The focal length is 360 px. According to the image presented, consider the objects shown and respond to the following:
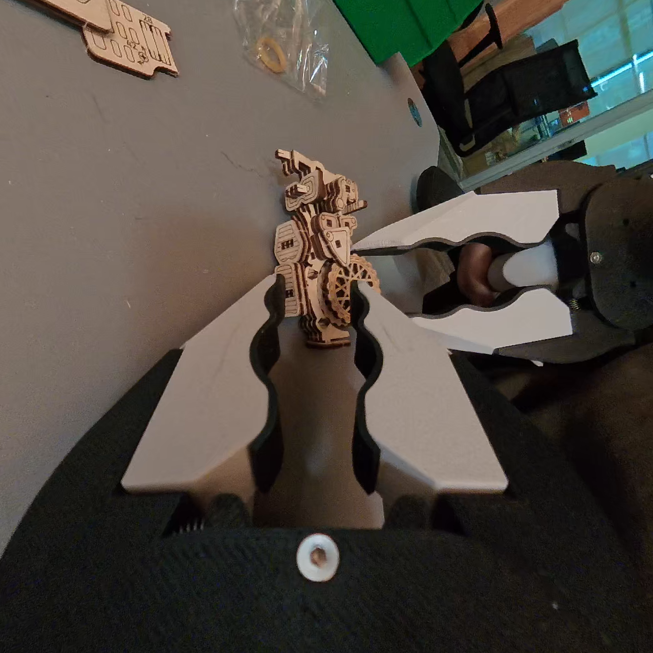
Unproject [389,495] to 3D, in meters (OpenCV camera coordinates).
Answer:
(0.013, 0.034, 0.075)

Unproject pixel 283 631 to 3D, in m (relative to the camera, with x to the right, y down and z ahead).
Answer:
(-0.005, 0.037, 0.045)

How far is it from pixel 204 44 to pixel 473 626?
0.720ft

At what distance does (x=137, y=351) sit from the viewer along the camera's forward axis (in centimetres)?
10.9

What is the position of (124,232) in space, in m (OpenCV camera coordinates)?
(-0.065, -0.031, 0.113)

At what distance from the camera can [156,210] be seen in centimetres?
12.4

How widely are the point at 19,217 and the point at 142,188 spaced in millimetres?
39

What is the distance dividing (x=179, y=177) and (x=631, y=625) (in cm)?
16.2

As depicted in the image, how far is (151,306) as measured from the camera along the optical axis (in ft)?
0.38

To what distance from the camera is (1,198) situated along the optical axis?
0.09 metres

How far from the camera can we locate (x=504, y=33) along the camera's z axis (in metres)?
2.04

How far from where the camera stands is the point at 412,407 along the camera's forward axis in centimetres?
7.9

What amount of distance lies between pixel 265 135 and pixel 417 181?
8.75 inches

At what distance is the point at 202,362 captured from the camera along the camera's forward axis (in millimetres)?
90

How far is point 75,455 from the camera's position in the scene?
0.07 m

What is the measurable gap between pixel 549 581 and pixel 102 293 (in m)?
0.12

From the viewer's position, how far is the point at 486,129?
1.85m
